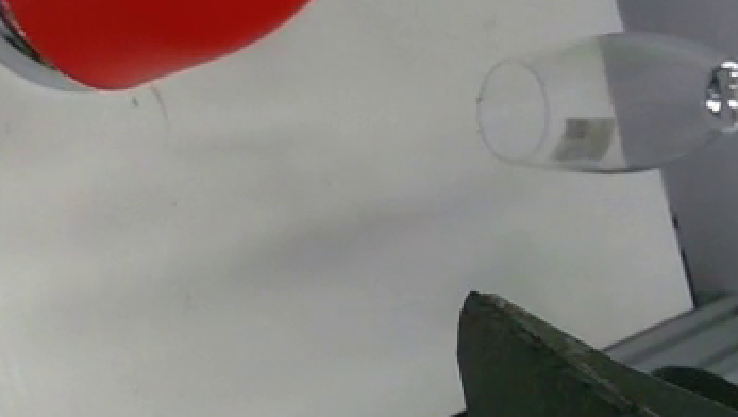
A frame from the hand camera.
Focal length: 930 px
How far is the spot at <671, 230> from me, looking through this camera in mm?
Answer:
856
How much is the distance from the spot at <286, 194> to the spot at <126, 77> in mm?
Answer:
270
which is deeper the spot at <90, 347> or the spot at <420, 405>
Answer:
spot at <420, 405>
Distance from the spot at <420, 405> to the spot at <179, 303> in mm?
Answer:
193
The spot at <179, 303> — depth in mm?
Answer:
506
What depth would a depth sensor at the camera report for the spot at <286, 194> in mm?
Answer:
570
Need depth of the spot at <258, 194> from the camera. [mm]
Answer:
556
